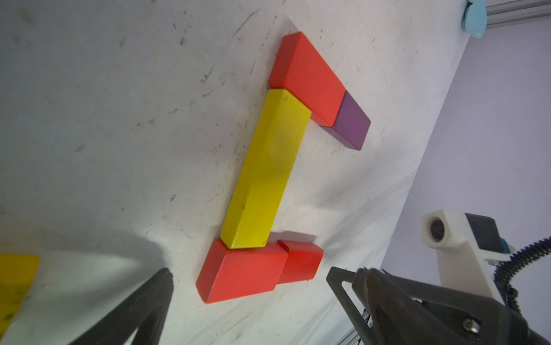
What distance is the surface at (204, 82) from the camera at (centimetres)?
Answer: 9.1 cm
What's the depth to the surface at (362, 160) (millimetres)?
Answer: 230 mm
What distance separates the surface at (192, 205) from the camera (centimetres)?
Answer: 10.4 cm
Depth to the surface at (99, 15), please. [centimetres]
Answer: 6.4 cm
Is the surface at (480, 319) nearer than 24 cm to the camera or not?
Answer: yes
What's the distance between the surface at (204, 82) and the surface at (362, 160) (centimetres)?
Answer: 19.9 cm
